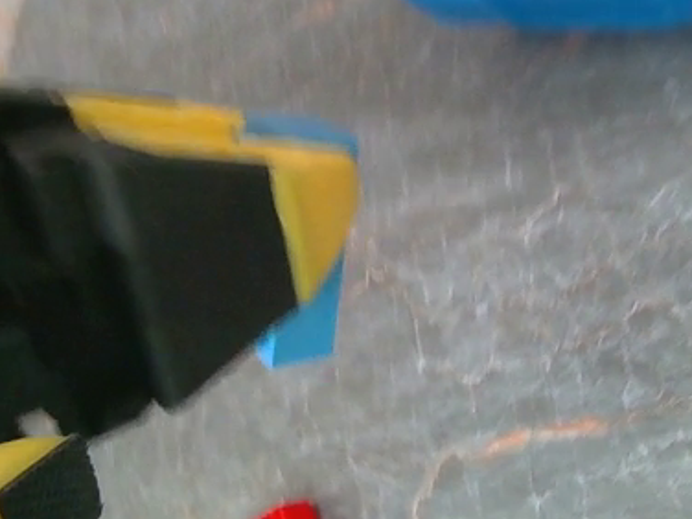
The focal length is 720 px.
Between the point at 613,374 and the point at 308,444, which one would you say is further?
the point at 308,444

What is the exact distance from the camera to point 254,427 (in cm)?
39.9

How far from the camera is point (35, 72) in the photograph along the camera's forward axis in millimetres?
624

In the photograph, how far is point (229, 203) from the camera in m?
0.155

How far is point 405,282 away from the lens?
1.137 feet

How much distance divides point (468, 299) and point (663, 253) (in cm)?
9.0

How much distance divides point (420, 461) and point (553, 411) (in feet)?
0.227

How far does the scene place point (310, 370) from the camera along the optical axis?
0.379 meters

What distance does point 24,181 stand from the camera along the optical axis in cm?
14.1

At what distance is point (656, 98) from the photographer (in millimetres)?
276

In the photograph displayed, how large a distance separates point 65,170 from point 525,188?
21.5 centimetres

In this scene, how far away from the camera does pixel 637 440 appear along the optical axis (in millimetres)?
266

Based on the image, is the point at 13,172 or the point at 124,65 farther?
the point at 124,65

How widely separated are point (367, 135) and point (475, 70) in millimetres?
69

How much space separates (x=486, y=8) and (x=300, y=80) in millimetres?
153

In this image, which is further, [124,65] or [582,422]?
[124,65]

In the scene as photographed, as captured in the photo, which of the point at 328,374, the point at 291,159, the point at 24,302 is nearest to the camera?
the point at 24,302

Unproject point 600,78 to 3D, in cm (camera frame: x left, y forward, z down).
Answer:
(-10.9, 29.3, -7.8)

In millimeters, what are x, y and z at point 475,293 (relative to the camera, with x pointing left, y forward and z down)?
(-58, 321, 15)

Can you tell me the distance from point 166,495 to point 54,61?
36.6cm

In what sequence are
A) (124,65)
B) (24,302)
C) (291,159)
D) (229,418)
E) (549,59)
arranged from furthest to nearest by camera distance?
1. (124,65)
2. (229,418)
3. (549,59)
4. (291,159)
5. (24,302)

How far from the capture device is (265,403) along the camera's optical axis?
395 mm

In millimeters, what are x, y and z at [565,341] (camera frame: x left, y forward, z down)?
(-90, 290, 34)
